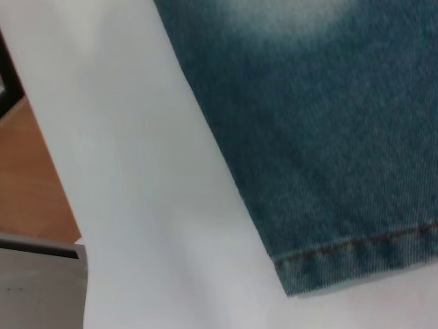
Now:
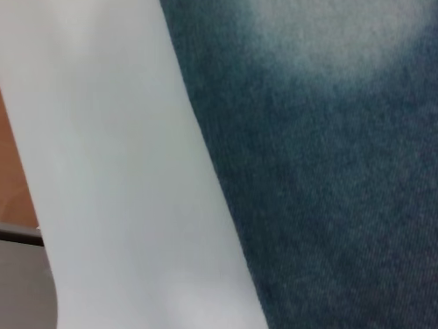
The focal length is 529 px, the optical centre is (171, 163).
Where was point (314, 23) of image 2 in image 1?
out of view
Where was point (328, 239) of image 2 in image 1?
[303, 161]
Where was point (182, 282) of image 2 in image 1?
[189, 219]
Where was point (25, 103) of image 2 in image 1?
[47, 98]
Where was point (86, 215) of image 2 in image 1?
[105, 180]
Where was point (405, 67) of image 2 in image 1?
[352, 16]
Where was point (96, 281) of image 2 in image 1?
[118, 231]
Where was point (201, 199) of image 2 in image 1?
[199, 149]
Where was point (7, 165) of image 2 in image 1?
[35, 200]
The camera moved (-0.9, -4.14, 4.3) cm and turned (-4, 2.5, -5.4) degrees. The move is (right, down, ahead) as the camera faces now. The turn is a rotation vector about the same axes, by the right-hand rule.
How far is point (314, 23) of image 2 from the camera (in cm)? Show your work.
Same point in image 1: out of view, so can't triangulate
Depth by eye ~ 22.9 cm
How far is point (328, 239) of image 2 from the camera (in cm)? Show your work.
Same point in image 1: (303, 161)
Lens distortion: small
Without the rotation = (303, 161) rotated by (4, -2.5, 5.4) degrees = (280, 136)
Shift in y = 136 - 239 = -103 px
Pixels from centre = 136 - 163 = -27 px
Depth = (focal length * move down - pixels from centre * move ahead) / shift = (529 * (-4.14) - (-27) * 4.3) / (-103) = (-2190.06 - (-116.1)) / (-103) = -2073.96 / (-103) = 20.1 cm
